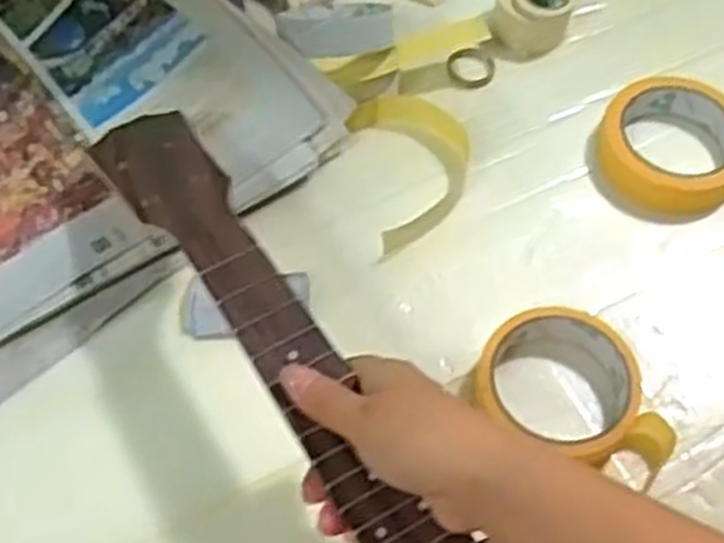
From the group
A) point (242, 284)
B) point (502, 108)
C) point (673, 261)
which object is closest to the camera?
point (242, 284)

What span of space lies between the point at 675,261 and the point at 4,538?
1.379 ft

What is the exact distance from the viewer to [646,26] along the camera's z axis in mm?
718

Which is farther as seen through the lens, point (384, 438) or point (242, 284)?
point (242, 284)

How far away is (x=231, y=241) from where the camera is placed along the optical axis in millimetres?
499

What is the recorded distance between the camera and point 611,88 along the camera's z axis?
2.178 feet

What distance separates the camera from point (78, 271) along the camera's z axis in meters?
0.579

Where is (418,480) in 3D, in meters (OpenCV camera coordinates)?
(0.024, 0.089, 0.404)

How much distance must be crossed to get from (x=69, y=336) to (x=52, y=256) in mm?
51

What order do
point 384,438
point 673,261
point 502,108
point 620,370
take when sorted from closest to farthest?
point 384,438 → point 620,370 → point 673,261 → point 502,108

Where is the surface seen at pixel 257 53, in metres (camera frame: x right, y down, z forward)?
(-0.065, -0.138, 0.611)

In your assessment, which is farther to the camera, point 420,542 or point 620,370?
point 620,370

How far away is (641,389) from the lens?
0.530 metres

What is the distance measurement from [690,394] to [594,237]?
0.119 meters

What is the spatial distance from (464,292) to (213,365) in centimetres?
15.7

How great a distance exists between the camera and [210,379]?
1.807 feet

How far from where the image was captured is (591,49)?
0.692 m

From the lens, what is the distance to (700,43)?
70.6 cm

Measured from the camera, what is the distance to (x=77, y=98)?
631 mm

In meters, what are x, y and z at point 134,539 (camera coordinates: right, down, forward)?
(-0.118, 0.141, 0.507)

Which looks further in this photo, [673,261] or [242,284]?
[673,261]

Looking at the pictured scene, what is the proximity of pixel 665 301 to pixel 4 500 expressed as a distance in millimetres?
396

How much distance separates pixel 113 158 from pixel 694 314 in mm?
365
